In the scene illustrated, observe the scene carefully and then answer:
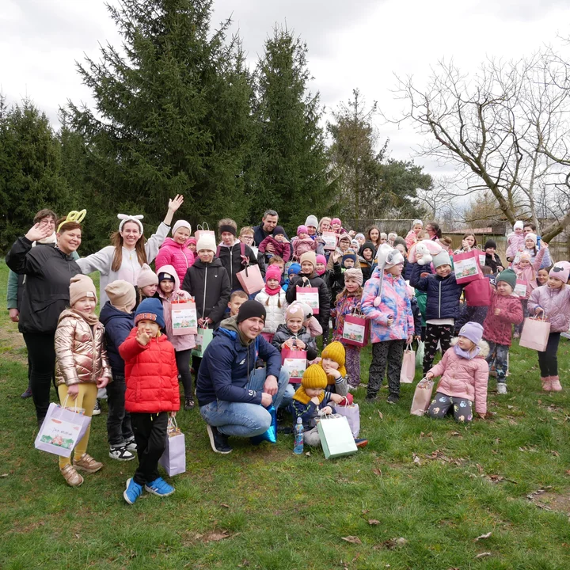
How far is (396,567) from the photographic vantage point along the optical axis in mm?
3152

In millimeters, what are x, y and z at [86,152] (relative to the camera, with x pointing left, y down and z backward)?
(5620, -3758, -13266)

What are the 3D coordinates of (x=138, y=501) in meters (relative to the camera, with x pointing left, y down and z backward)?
(1.20, 1.78, -3.85)

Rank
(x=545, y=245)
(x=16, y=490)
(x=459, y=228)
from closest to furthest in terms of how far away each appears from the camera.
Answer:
1. (x=16, y=490)
2. (x=545, y=245)
3. (x=459, y=228)

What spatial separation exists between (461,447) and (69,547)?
3.70 metres

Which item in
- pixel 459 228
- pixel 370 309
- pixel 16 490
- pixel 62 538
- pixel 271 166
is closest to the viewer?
pixel 62 538

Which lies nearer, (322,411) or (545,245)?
(322,411)

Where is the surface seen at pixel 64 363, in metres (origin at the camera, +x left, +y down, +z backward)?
(1.88, 0.67, -3.98)

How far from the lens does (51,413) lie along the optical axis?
12.6 feet

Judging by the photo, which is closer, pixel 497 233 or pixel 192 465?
pixel 192 465

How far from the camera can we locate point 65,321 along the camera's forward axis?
4.08m

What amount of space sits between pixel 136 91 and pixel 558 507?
13.5 m

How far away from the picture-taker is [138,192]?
13.5m

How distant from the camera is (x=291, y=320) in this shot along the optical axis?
5617 mm

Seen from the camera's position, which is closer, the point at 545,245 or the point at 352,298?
the point at 352,298

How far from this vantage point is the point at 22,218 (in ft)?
73.9

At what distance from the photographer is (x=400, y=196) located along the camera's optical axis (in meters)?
30.0

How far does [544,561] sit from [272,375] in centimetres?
261

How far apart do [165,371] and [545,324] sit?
541 centimetres

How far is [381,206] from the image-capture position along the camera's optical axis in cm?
2591

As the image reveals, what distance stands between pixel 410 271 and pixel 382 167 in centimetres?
2001

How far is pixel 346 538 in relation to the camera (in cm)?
342

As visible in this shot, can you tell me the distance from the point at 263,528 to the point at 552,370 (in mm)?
5258
